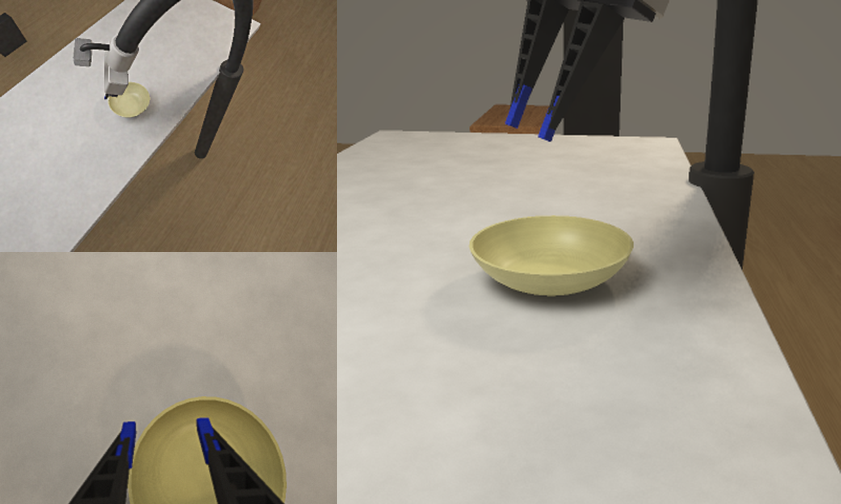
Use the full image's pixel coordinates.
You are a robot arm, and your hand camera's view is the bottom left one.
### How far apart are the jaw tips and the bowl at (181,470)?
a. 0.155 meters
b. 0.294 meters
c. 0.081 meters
a

